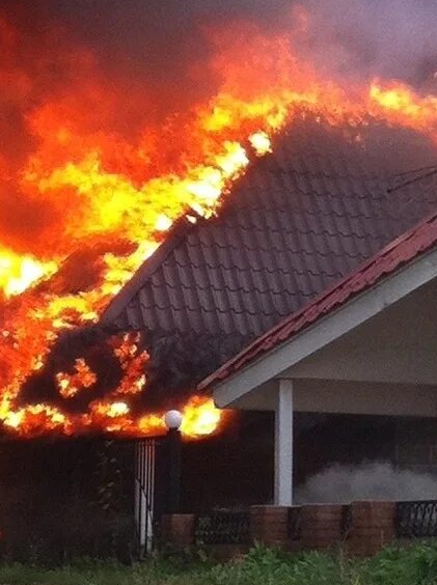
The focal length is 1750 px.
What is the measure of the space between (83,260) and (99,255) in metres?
0.28

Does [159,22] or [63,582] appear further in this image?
[159,22]

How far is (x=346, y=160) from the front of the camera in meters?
26.0

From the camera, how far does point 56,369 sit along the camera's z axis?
71.2ft

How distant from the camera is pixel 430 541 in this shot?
1635 centimetres

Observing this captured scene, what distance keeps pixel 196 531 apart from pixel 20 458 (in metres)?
3.77

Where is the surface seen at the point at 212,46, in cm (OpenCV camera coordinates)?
(-8, -327, 2318)

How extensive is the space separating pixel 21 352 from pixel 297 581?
22.1 feet

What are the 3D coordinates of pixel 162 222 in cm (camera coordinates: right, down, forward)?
(-74, -93, 2324)

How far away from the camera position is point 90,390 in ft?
72.5

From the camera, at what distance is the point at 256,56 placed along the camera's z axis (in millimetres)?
23930

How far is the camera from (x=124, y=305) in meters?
22.8

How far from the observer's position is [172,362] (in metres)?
22.9

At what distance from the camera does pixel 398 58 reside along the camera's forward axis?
27.3 meters

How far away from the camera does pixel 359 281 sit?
1916 cm

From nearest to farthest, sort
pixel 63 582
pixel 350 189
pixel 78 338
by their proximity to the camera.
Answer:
pixel 63 582
pixel 78 338
pixel 350 189

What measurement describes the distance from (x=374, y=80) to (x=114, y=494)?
7.67 m

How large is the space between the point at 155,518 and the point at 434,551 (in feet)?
23.2

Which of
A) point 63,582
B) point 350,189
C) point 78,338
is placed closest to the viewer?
point 63,582

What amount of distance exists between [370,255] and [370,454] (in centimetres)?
347

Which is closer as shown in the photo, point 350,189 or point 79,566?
point 79,566

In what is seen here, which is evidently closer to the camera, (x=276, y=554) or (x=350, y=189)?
(x=276, y=554)

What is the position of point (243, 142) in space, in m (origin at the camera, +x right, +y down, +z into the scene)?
(0.34, -2.06, 24.00)
